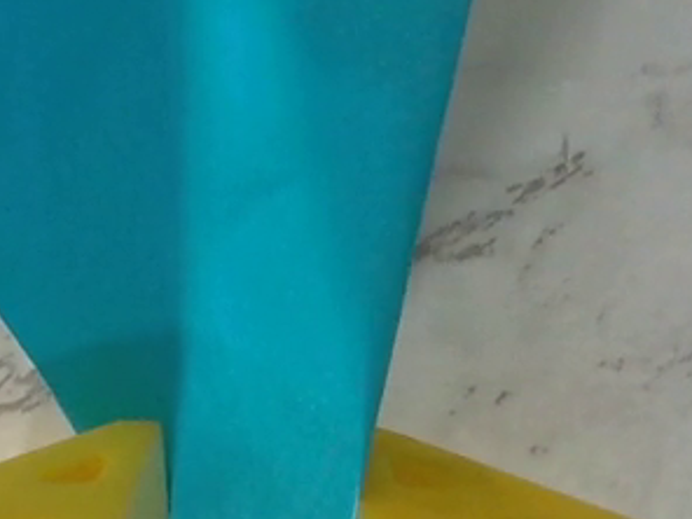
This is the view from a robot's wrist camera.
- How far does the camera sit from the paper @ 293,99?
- 100 millimeters
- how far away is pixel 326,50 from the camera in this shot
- 101 millimeters
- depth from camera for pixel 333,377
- 101 millimeters
